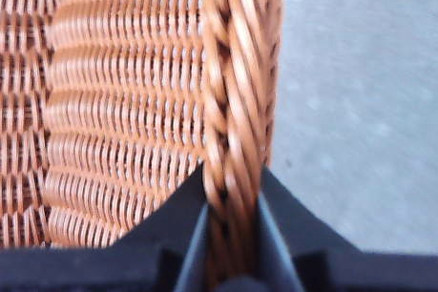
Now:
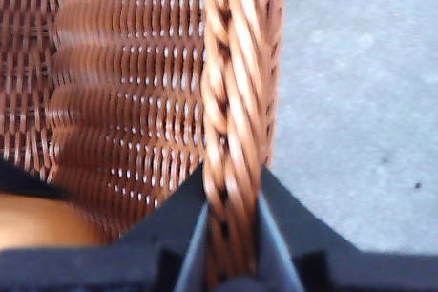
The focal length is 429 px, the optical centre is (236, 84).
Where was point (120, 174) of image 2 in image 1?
moved
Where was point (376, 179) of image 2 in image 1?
hidden
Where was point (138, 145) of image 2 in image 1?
moved
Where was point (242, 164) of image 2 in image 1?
moved
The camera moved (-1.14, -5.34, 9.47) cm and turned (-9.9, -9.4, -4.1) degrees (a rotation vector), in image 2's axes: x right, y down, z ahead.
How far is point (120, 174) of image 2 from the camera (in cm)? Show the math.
In image 1: it moved, so can't triangulate
Depth by eye ~ 20.1 cm
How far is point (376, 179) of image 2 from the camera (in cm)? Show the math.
In image 1: hidden, so can't triangulate
Depth by eye ~ 28.5 cm
